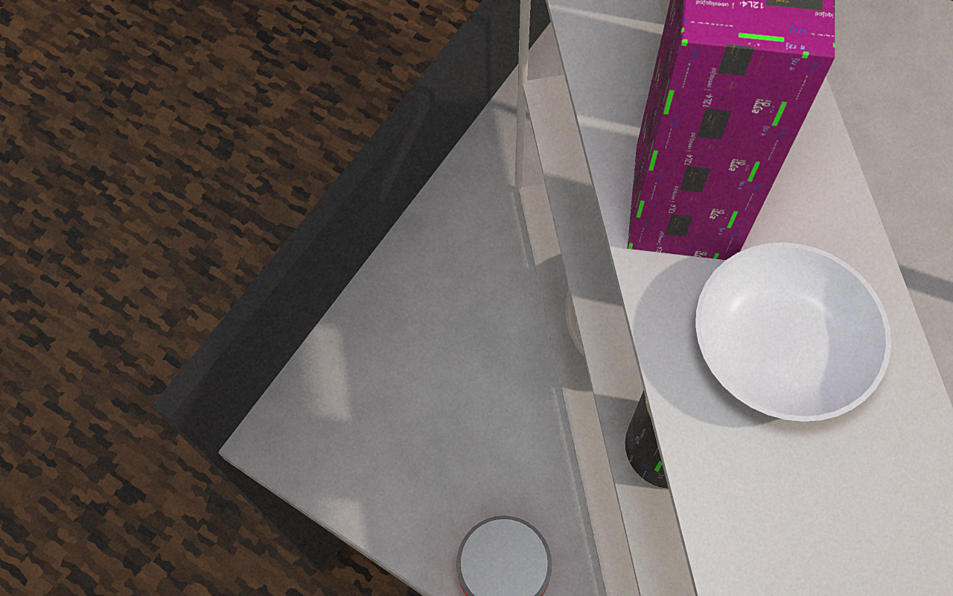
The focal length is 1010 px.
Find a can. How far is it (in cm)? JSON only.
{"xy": [504, 559], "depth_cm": 89.2}
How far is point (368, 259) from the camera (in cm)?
105.5
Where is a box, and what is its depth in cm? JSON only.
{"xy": [724, 118], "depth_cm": 48.8}
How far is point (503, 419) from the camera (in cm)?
98.1
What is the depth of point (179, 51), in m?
2.016
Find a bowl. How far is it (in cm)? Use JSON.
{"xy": [793, 331], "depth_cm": 59.6}
